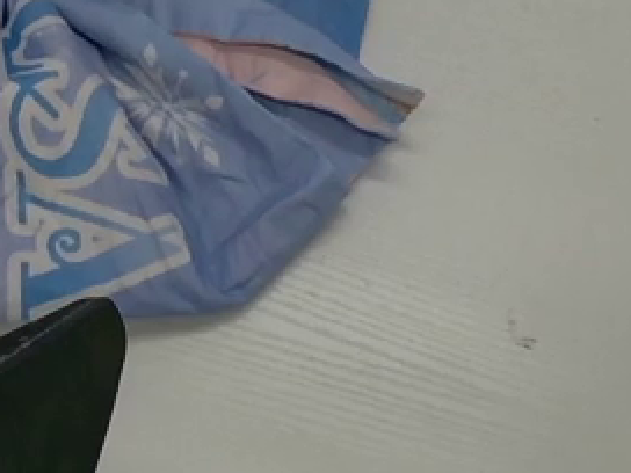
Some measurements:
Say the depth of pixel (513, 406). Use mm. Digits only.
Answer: 430
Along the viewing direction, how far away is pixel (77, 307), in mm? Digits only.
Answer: 142
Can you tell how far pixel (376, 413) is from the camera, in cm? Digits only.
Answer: 42.8
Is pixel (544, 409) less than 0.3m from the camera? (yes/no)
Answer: no
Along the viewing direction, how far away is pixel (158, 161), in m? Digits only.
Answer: 0.435
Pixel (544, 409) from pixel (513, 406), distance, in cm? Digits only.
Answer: 1.5
